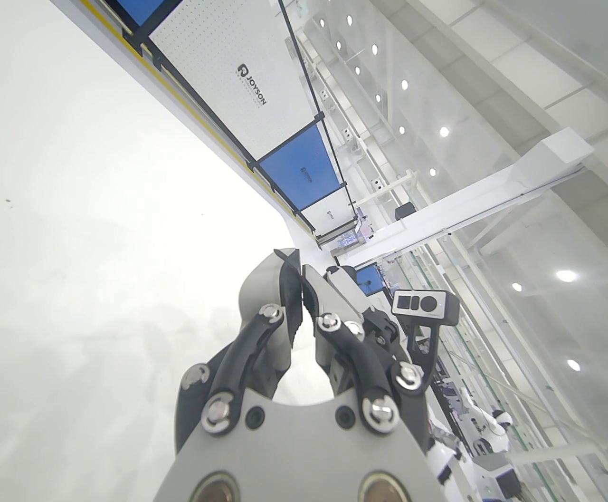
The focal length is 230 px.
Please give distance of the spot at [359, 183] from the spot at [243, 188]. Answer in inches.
187.8 in
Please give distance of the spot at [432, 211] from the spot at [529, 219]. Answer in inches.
50.4 in
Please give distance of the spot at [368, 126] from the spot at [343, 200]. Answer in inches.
105.2 in
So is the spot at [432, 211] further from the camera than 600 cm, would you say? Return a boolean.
False
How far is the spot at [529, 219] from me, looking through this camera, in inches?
115.4 in
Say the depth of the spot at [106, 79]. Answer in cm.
27.1 cm
